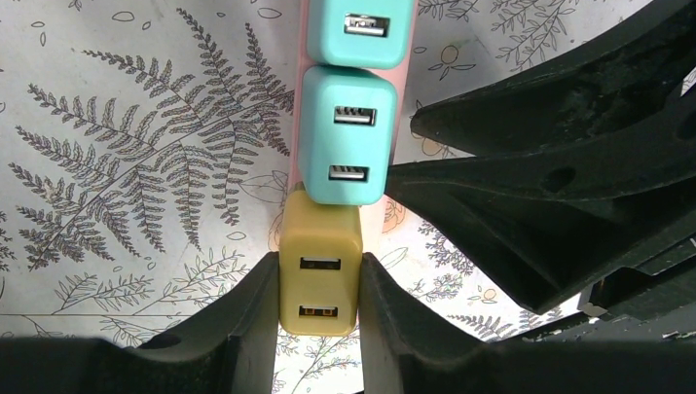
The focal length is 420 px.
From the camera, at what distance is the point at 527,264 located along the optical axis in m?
0.156

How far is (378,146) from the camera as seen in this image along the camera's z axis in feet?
0.424

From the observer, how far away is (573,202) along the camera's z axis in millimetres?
116

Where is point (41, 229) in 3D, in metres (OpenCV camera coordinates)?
(-0.147, 0.015, 0.191)

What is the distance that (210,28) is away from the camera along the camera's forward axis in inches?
6.92

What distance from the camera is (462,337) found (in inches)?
3.08

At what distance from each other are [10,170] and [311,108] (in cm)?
15.3

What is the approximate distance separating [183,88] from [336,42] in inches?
3.76

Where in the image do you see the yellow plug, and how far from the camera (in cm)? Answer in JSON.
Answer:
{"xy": [321, 296], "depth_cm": 13.1}

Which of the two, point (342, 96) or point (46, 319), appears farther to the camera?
point (46, 319)

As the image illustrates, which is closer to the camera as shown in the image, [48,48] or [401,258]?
[48,48]

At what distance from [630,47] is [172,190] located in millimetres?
186

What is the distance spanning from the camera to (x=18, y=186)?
0.599 feet

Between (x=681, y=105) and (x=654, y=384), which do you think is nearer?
(x=654, y=384)

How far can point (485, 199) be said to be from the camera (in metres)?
0.147

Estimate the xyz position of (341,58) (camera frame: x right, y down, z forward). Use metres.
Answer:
(-0.002, -0.039, 0.118)

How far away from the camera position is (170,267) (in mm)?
209

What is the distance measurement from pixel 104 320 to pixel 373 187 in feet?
0.566
